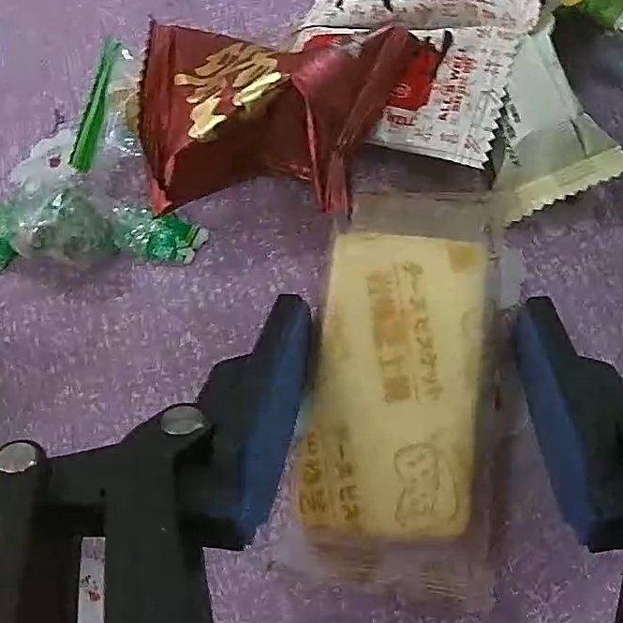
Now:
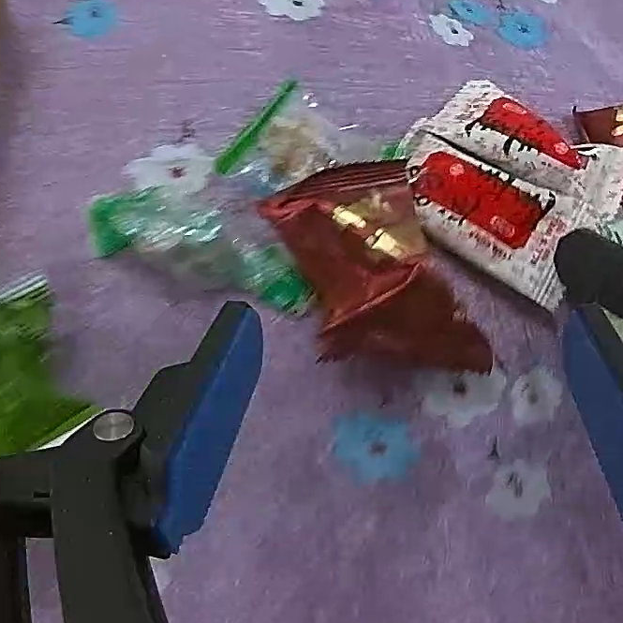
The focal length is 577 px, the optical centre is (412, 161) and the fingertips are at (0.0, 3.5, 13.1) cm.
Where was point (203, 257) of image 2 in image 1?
[69, 235]
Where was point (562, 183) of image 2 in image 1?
[463, 12]
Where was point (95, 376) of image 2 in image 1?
[14, 389]
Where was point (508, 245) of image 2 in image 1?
[406, 108]
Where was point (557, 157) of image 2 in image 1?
out of view
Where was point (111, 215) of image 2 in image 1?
out of view
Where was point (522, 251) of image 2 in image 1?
[425, 109]
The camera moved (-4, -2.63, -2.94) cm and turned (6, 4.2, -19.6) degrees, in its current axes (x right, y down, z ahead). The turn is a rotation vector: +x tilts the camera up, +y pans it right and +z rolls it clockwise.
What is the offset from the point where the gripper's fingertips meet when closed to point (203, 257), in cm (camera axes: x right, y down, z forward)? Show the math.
In image 1: (69, 235)
Lens distortion: too large to triangulate
Estimated depth ≈ 14.6 cm
Right of the camera ≈ -5.6 cm
Down from the camera ≈ 2.6 cm
From the fingertips = (right, down, depth) - fingertips = (-5.6, 2.6, 14.6) - (0.0, 3.5, 13.1) = (-5.6, -0.9, 1.5) cm
Between the fingers? no
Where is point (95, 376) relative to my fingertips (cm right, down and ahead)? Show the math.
In image 1: (14, 389)
Lens distortion: too large to triangulate
Estimated depth ≈ 12.8 cm
Right of the camera ≈ -8.4 cm
Down from the camera ≈ 5.7 cm
From the fingertips = (right, down, depth) - fingertips = (-8.4, 5.7, 12.8) - (0.0, 3.5, 13.1) = (-8.4, 2.2, -0.3) cm
Between the fingers? no
